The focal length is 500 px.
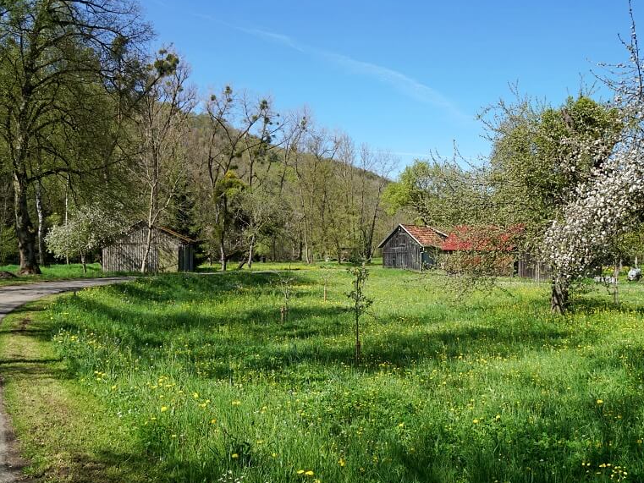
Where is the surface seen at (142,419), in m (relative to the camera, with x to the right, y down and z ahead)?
(-2.07, 2.07, 5.92)

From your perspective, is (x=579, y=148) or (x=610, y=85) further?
(x=579, y=148)

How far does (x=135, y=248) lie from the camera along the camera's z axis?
43.6m

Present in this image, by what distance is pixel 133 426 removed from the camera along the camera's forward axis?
229 inches

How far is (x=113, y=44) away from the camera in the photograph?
70.1ft

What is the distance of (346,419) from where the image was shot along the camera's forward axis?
254 inches

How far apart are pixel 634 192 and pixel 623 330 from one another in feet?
25.0

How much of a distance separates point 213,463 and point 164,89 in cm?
3940

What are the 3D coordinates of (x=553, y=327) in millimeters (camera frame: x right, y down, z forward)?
(6400, 2381, 13487)

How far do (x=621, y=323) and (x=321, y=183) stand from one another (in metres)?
56.8

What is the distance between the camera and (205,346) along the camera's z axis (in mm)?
11301

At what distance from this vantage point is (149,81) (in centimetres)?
2359

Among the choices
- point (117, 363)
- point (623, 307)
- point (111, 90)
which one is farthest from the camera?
point (111, 90)

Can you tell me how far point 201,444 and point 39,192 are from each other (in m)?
30.5

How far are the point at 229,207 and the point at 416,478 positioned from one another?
50902 millimetres

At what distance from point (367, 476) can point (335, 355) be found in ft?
19.0

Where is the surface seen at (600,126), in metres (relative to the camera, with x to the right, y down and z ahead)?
(6.33, -2.62, 11.17)

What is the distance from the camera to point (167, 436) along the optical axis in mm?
5605

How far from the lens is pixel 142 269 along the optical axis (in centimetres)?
3942

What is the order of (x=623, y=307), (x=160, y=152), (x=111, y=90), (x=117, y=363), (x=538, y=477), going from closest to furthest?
(x=538, y=477)
(x=117, y=363)
(x=623, y=307)
(x=111, y=90)
(x=160, y=152)

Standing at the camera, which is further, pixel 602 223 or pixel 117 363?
pixel 117 363

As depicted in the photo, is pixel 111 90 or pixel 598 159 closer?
pixel 598 159

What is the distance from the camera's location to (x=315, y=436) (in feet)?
18.5
